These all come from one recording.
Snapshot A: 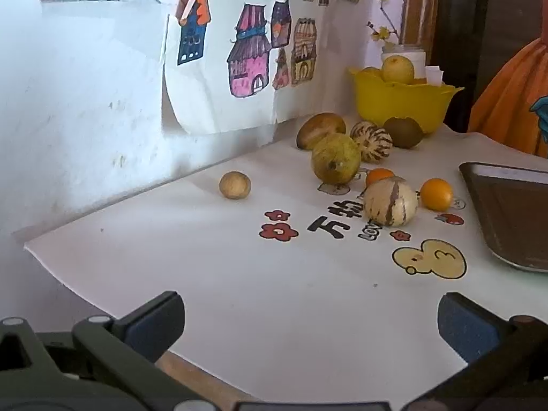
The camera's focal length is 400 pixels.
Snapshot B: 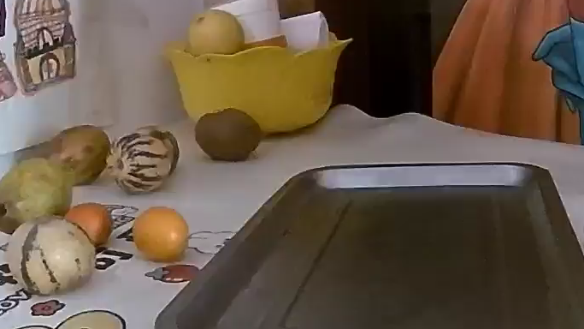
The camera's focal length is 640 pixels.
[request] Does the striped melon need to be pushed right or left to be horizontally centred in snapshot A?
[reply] Left.
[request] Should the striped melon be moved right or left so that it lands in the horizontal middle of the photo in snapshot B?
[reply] Right.
